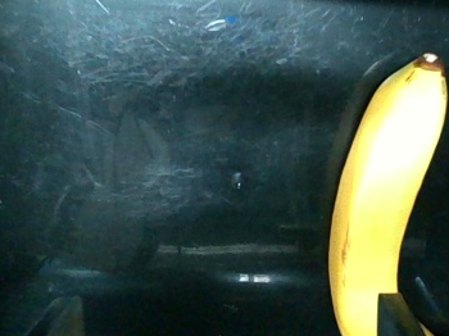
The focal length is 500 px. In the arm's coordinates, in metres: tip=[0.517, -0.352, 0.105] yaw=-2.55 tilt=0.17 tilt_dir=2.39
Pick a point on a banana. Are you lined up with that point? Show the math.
Banana: pixel (386, 190)
Going straight down, the gripper lands at: (236, 178)
Error right in the picture ≈ 0.073 m
Error up in the picture ≈ 0.005 m (as if seen from straight overhead; perspective puts the point's pixel below the landing spot)
Picture right, in the arm's axes = (cos(yaw), sin(yaw)) = (cos(-2.55), sin(-2.55)) = (-0.830, -0.558)
Picture up, in the arm's axes = (-sin(yaw), cos(yaw)) = (0.558, -0.830)
Move = error right × picture right + error up × picture up = 0.073 × (-0.830, -0.558) + 0.005 × (0.558, -0.830) = (-0.058, -0.045) m
Goal = tip + move = (0.517, -0.352) + (-0.058, -0.045) = (0.459, -0.397) m
Length of the move = √((-0.058)² + (-0.045)²) = 0.073 m
Lined up (within 0.02 m)? 0.073 ≥ 0.02, so no
